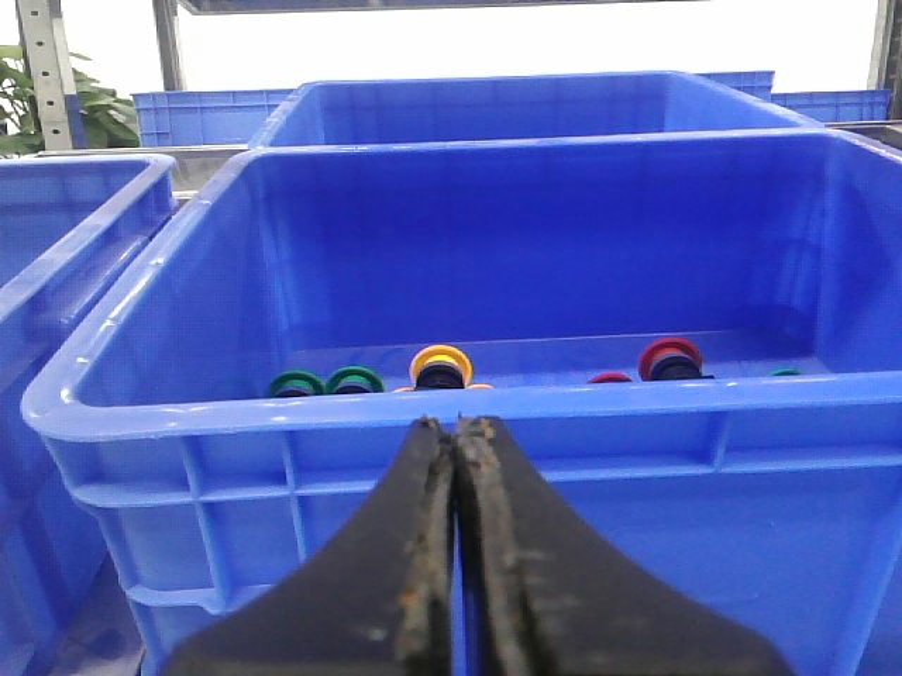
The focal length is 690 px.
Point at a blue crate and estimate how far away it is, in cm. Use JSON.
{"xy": [389, 111], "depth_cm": 76.8}
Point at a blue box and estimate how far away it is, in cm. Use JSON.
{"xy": [174, 119], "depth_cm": 134.7}
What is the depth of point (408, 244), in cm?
50.5
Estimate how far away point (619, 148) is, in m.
0.48
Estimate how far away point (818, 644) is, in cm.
26.5
